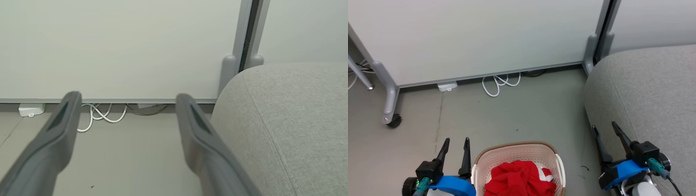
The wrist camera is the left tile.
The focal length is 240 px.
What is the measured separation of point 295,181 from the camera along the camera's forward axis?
277 mm

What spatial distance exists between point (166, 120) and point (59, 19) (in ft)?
1.600

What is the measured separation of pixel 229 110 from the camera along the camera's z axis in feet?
1.461

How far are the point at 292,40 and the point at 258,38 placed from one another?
9.6 centimetres

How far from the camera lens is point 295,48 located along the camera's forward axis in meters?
0.760

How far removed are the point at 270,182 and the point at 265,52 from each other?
1.792ft

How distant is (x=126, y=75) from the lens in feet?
2.540

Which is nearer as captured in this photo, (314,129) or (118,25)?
(314,129)

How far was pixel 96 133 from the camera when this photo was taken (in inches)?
31.04

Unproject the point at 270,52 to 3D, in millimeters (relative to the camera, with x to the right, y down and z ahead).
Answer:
(285, -137, 766)

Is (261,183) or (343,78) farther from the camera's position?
(343,78)

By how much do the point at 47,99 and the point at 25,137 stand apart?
0.152 metres

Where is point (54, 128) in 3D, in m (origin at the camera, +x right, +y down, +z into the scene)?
(-0.043, 0.011, 0.080)

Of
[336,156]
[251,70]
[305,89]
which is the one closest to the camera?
[336,156]

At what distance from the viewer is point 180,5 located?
66.1 centimetres

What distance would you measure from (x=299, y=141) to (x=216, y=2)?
0.471 metres

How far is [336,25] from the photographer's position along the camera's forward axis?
72.6 cm

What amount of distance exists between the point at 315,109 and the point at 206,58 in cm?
44.2

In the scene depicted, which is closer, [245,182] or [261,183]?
[245,182]

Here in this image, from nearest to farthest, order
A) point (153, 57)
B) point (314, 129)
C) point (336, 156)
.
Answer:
1. point (336, 156)
2. point (314, 129)
3. point (153, 57)

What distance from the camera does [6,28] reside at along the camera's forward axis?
2.125 feet

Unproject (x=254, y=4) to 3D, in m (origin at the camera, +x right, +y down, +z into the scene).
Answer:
(0.218, -0.258, 0.688)

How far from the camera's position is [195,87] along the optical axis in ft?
2.692
